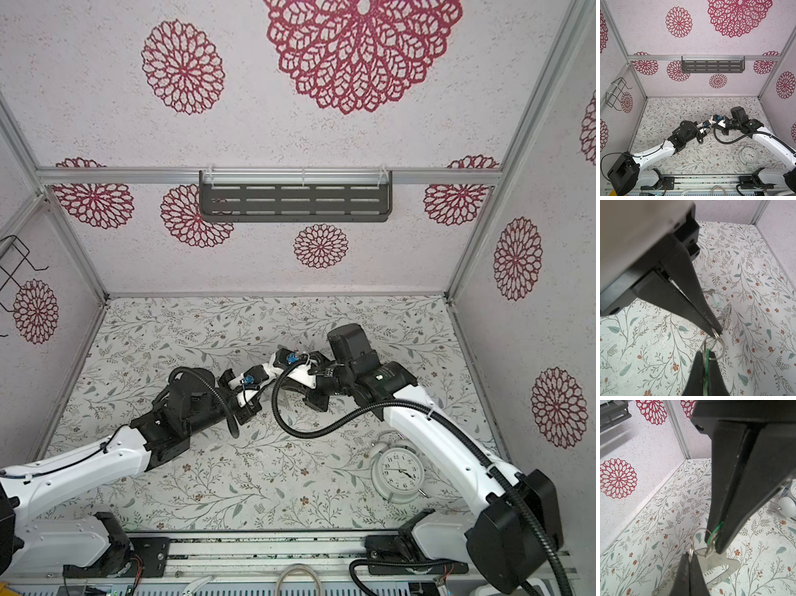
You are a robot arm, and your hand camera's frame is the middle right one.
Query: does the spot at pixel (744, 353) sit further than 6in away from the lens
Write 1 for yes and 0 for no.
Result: 1
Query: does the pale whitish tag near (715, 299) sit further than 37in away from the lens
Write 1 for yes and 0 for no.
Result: 0
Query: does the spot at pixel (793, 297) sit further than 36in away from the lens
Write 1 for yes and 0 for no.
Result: 0
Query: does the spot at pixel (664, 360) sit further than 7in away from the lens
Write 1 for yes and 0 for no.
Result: 1
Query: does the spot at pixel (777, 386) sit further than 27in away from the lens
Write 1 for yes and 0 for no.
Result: 0
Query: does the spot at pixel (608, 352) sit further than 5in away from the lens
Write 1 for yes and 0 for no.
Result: 1
